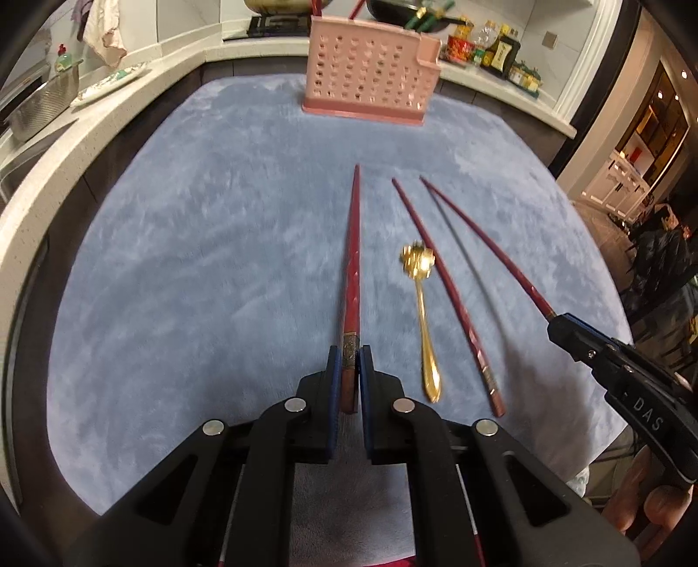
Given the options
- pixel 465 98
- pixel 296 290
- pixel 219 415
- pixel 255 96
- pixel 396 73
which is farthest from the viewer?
pixel 465 98

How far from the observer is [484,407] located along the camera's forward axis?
15.8cm

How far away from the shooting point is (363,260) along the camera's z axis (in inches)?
8.03

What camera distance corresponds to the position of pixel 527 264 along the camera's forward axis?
0.774 ft

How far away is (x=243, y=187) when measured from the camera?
0.737ft

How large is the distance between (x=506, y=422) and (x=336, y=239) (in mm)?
194

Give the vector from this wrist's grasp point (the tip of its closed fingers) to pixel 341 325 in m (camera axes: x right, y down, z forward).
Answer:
(-0.005, -0.007, 0.045)

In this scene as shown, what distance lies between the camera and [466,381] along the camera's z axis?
167 millimetres

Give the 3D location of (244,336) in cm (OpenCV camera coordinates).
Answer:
(-6.7, 3.4, 16.0)

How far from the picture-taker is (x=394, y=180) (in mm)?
259

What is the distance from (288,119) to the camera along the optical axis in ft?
0.99

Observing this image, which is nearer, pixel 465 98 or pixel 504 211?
pixel 504 211

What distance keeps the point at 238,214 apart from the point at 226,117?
0.21 meters

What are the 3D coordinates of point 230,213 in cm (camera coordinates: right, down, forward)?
(-10.1, -6.0, 20.8)

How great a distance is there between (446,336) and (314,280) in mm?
103

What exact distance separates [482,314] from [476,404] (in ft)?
0.24

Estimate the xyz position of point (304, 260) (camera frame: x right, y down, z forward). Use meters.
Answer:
(-0.033, -0.016, 0.195)

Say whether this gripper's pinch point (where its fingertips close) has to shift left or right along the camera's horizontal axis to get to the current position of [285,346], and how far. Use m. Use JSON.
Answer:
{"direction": "left", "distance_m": 0.040}

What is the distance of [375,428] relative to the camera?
0.232 feet

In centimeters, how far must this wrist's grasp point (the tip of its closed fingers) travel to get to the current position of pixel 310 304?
5.9

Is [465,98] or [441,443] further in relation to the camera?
[465,98]

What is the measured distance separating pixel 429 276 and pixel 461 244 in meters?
0.06

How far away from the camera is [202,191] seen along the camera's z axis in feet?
0.71

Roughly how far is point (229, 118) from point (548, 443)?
506 mm

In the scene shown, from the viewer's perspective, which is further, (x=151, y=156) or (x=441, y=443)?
(x=151, y=156)

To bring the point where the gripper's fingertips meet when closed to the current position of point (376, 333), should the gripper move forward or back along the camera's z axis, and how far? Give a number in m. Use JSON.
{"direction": "forward", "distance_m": 0.045}

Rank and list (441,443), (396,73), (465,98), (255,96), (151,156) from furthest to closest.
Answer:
(465,98), (255,96), (396,73), (151,156), (441,443)
